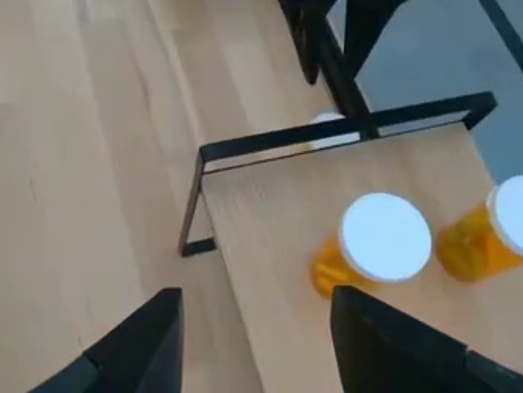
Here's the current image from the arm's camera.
- is it lined up with the white cap seen at <383, 236> within 0.042 meters or not
Reply YES or NO.
= NO
